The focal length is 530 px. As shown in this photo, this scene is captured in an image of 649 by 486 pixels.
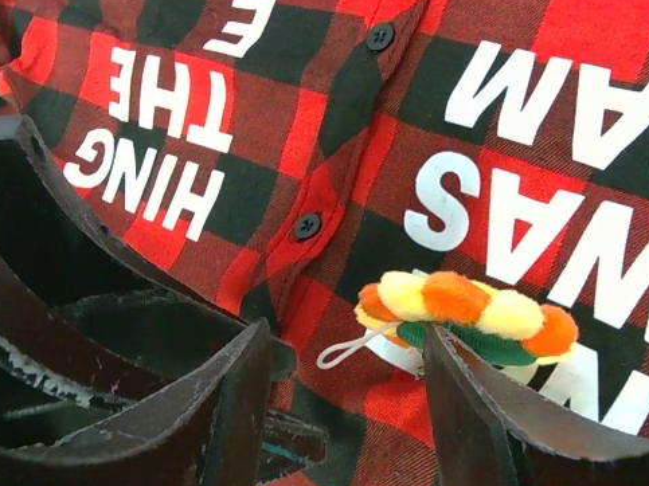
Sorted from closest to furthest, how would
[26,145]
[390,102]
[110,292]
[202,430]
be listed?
[202,430] → [26,145] → [110,292] → [390,102]

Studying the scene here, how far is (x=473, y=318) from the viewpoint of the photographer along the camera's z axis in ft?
0.43

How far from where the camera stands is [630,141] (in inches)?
6.27

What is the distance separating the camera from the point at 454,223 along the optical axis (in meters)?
0.19

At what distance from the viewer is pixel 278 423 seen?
0.15m

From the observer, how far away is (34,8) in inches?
13.31

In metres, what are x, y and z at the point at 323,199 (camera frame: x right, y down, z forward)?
(0.000, -0.018, 0.221)

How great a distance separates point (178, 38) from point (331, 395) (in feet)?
0.62

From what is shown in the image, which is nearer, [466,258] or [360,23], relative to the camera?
[466,258]

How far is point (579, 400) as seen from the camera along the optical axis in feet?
0.53

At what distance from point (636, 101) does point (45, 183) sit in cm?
17.7

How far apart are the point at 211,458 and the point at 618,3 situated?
0.19 metres

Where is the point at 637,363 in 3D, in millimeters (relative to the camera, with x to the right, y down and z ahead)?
(95, 36, 151)

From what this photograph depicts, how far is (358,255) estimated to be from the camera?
211mm

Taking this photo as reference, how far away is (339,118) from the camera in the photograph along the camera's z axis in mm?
219

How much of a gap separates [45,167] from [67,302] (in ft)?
0.13

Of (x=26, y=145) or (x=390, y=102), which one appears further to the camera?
(x=390, y=102)

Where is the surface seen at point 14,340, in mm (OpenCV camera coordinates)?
(-56, 18, 97)

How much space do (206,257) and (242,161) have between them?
4.7 cm

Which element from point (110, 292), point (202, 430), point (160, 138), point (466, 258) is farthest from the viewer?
point (160, 138)

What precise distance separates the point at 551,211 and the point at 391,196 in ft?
0.20

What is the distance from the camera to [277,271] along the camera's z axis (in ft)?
0.71

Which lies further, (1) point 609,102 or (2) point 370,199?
(2) point 370,199
